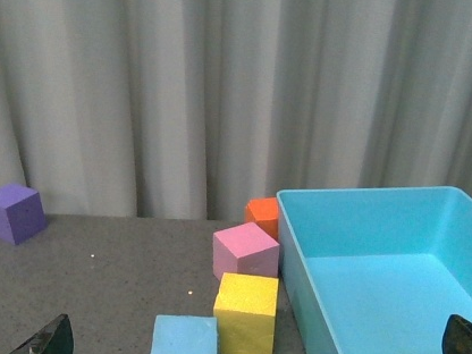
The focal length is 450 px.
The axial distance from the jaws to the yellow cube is 27cm.
